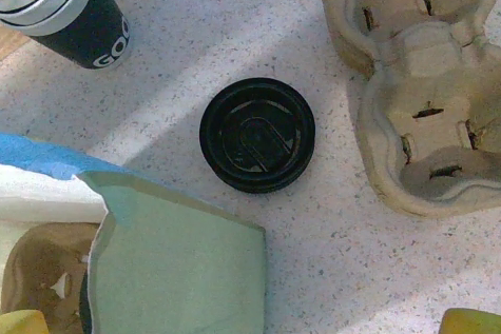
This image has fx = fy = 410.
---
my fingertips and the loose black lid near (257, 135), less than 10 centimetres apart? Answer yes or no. no
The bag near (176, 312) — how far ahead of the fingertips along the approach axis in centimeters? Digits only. 3.5
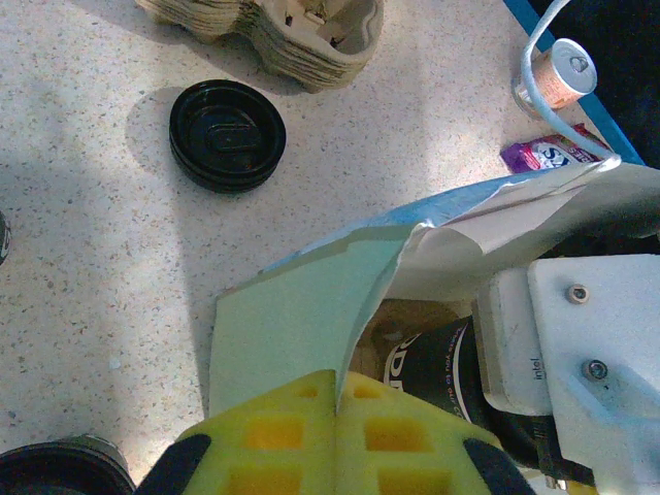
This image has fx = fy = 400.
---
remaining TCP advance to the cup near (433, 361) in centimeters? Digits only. 11.1
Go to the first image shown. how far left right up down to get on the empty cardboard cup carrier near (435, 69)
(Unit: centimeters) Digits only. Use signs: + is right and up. (12.7, 1.8)
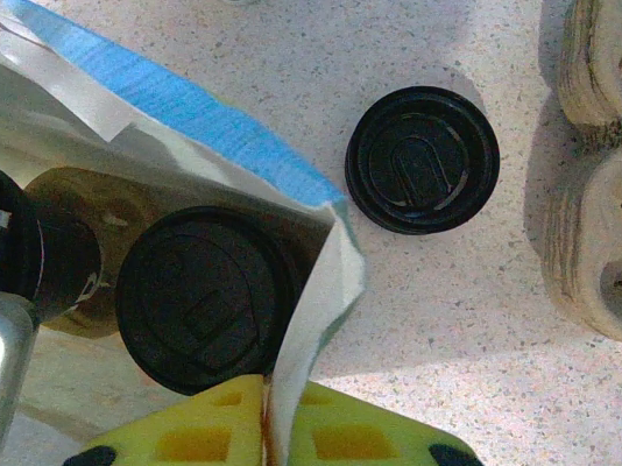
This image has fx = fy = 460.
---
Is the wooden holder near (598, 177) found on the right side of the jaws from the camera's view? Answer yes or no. yes
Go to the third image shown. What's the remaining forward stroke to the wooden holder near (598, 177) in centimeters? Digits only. 14.8
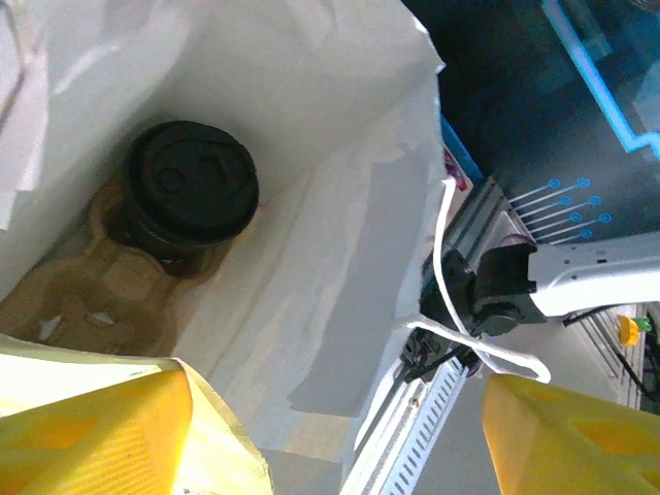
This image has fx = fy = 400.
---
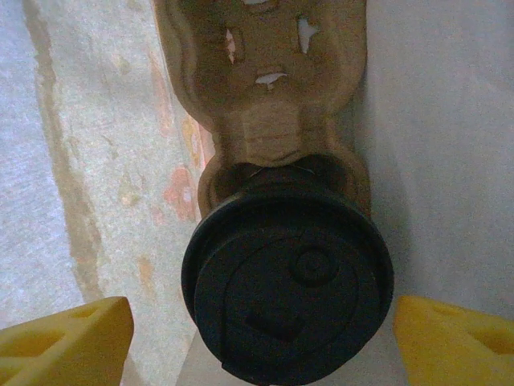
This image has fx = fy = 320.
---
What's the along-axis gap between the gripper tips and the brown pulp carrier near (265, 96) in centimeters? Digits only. 12.2
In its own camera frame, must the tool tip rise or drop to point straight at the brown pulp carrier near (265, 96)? up
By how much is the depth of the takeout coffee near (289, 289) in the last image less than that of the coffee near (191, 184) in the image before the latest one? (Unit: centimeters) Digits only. 13.2
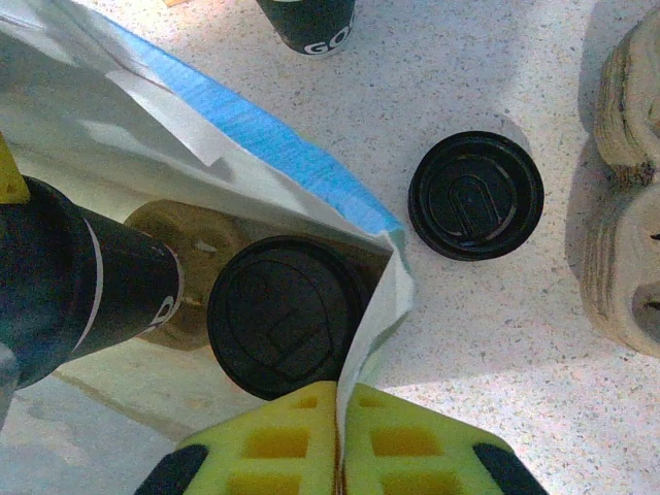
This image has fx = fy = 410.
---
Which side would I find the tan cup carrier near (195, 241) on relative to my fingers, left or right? left
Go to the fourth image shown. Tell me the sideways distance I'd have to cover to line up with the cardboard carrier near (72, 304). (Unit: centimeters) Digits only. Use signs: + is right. -18.8
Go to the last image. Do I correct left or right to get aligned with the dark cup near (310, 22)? left
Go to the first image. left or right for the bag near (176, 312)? left
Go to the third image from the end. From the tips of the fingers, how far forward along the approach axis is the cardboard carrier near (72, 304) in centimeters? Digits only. 16.4
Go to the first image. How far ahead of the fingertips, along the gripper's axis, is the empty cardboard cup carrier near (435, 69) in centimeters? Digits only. 20.3
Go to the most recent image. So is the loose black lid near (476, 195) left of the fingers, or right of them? right
